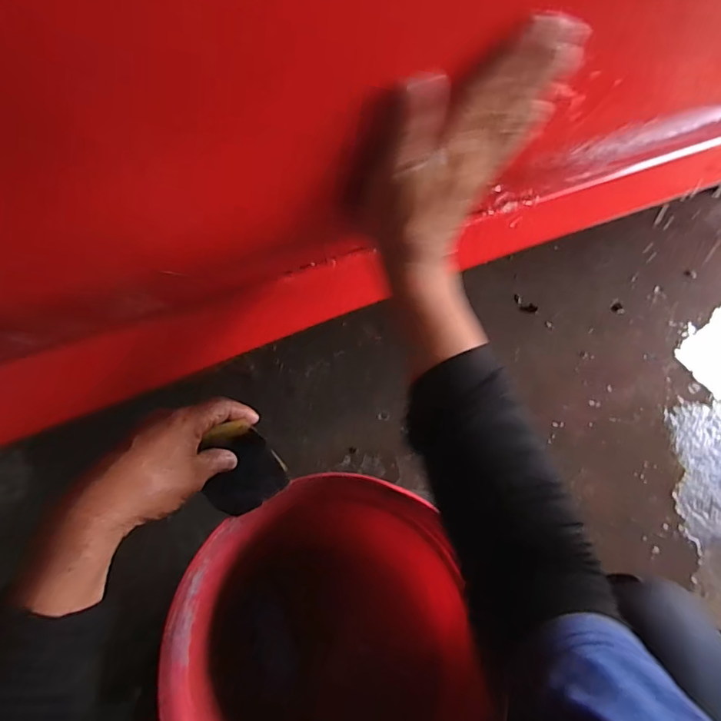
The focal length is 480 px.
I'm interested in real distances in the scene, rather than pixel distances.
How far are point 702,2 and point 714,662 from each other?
8.130 feet

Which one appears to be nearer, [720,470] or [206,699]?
[206,699]

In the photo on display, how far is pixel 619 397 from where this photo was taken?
971mm

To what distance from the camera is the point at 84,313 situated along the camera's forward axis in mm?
356

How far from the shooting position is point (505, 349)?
102.5 cm

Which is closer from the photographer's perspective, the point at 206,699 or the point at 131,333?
the point at 131,333

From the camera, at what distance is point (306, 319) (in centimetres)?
47.6

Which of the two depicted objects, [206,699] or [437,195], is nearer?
[437,195]

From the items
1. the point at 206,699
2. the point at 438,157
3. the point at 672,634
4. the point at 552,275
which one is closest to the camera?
the point at 438,157

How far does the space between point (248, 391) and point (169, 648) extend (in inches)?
20.93

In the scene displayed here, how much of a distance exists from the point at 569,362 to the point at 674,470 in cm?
27.8

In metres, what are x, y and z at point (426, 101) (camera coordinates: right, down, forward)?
(0.037, -0.145, 0.271)

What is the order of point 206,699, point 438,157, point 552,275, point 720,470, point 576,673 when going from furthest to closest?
point 552,275 → point 720,470 → point 206,699 → point 438,157 → point 576,673

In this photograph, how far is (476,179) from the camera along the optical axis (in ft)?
1.07

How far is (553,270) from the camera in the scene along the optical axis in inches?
44.28

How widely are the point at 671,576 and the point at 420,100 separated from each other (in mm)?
909

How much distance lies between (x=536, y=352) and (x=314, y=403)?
1.582ft

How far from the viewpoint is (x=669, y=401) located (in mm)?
989

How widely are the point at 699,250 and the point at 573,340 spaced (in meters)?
0.47

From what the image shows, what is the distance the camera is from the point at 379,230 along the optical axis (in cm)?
31.6

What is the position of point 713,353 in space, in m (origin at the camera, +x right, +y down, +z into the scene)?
(0.812, -0.015, 1.111)

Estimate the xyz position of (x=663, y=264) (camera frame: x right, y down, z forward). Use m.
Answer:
(0.727, -0.229, 1.158)

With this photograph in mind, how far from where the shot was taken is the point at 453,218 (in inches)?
12.85
